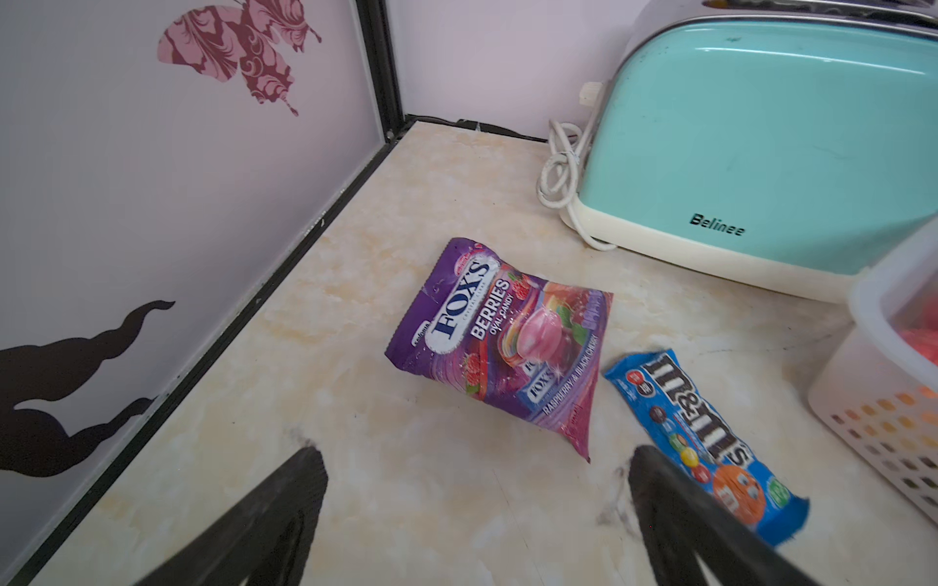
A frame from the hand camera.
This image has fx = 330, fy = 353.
Distance between end-effector fingertips and the purple candy bag seen at (x=497, y=345), in cm? Just the number.
Answer:
15.6
